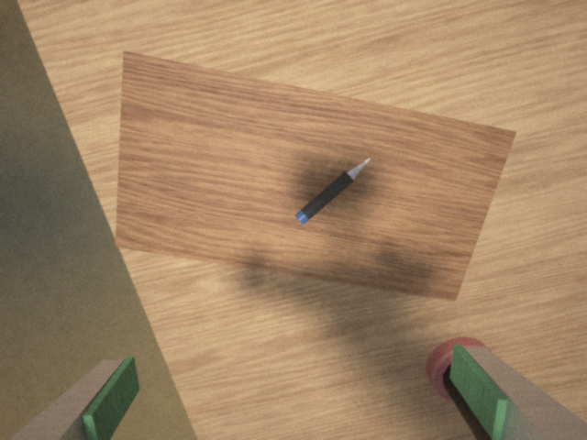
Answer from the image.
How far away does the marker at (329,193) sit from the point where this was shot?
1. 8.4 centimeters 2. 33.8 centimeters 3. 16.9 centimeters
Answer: 2
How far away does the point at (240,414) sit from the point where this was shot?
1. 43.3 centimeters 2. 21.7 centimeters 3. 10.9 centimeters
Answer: 1
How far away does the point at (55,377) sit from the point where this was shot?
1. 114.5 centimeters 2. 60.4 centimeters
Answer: 1
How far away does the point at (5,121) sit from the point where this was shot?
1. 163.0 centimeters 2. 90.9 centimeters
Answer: 2
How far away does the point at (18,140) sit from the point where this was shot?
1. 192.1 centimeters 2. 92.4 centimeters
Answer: 2
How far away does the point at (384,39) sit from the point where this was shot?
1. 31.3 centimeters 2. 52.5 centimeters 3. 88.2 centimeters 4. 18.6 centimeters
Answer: 1
